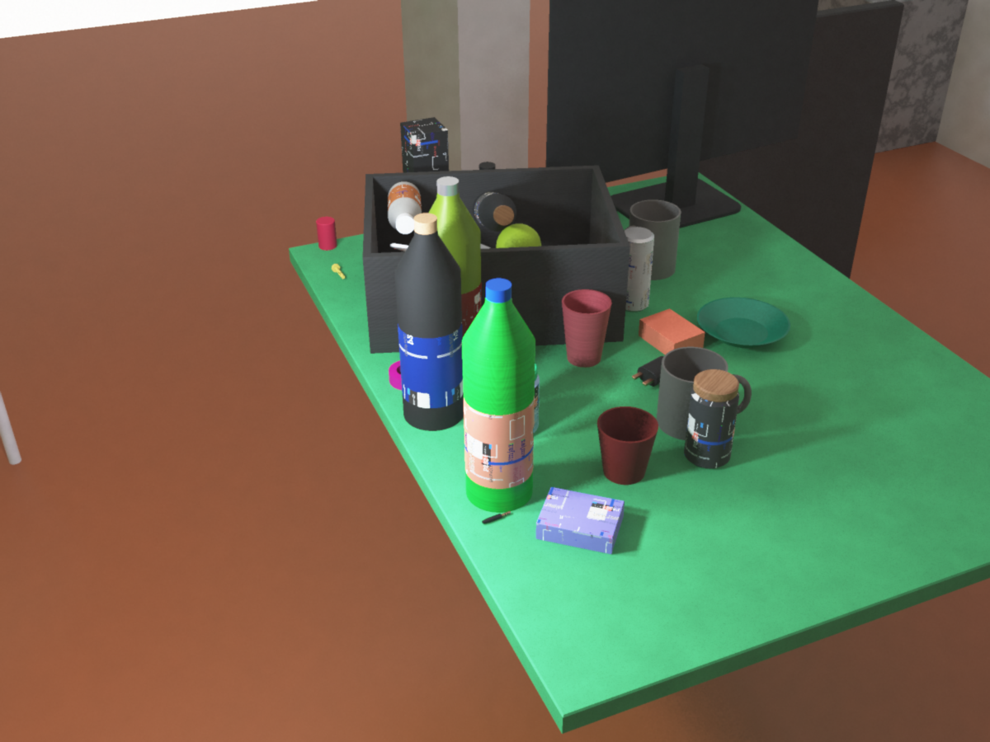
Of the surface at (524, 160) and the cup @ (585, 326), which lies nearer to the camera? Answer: the cup @ (585, 326)
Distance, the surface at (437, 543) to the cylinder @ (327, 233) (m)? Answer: 0.77 m
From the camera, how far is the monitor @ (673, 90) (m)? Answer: 2.02 m
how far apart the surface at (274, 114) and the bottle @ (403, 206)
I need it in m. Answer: 2.97 m
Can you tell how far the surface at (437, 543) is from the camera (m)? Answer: 2.42 m
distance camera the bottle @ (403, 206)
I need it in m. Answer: 1.78 m
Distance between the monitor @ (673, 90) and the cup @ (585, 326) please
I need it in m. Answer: 0.61 m
